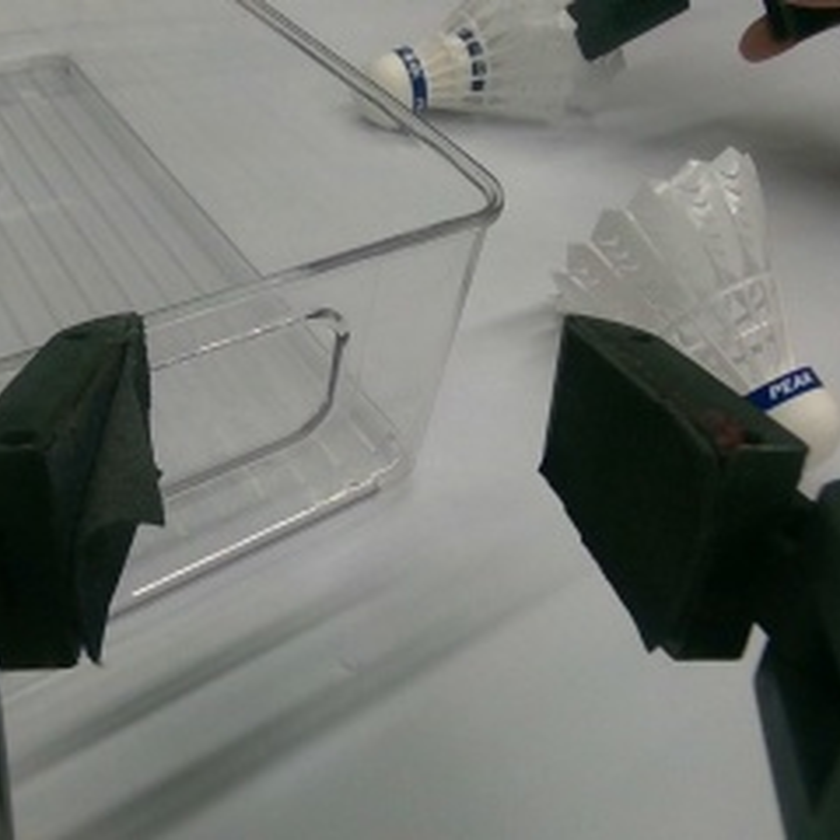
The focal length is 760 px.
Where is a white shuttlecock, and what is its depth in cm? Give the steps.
Position in the image: (502, 64)
Edge pixels: (379, 59), (621, 59)
Size in pixels = 621 - 379 = 242 px
Physical size ≈ 10.2 cm
Distance = focal length · physical size / size in pixels = 760 · 10.2 / 242 = 32.0 cm
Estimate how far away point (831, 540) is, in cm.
7.0
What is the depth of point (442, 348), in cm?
15.8
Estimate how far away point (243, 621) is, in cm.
16.2
